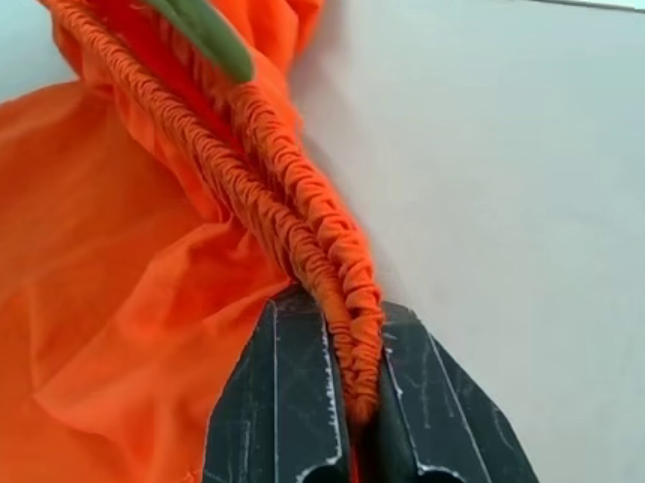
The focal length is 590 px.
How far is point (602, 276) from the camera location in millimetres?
195

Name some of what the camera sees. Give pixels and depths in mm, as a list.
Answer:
- elastic (315, 236): 83 mm

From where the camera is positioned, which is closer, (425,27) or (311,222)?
(311,222)

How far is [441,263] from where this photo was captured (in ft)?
0.69

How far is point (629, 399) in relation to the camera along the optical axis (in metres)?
0.17

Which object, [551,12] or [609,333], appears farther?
[551,12]

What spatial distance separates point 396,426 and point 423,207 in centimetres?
17.3

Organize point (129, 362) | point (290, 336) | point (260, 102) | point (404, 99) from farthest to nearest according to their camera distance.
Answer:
point (404, 99) > point (129, 362) > point (260, 102) > point (290, 336)

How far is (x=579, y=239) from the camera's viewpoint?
207 mm

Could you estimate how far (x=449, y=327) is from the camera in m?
0.19

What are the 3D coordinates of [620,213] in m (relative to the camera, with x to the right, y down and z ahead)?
(0.104, -0.010, 0.212)

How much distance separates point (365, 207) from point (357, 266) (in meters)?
0.16

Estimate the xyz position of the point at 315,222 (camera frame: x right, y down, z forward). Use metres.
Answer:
(-0.001, -0.003, 0.082)

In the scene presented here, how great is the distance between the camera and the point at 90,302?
195mm

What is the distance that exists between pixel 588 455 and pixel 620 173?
0.11 metres

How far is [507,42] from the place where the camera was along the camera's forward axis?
30.0 centimetres

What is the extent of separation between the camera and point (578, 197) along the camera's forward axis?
22.1 cm
